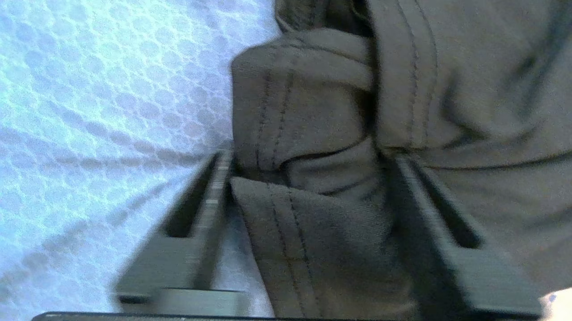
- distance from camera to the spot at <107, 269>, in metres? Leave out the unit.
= 0.119
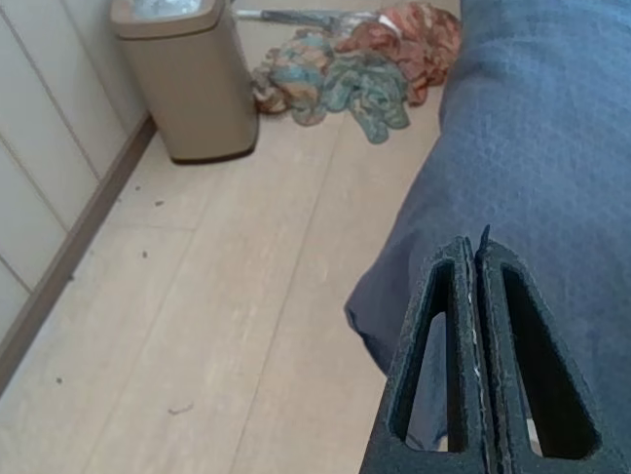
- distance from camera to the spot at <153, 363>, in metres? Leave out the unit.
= 1.083
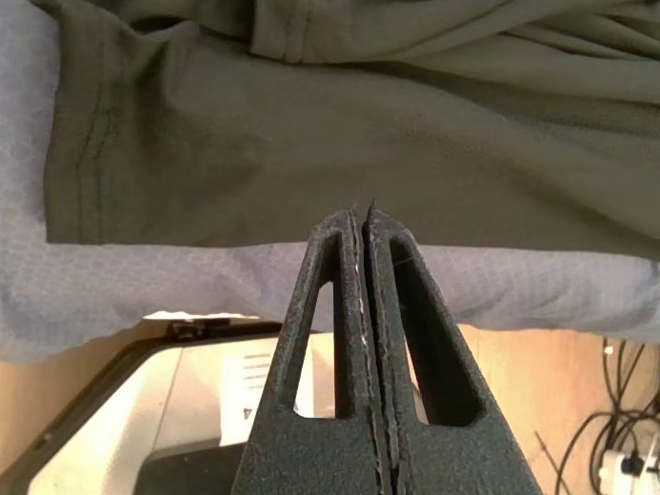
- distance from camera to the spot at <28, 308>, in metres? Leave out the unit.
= 0.266
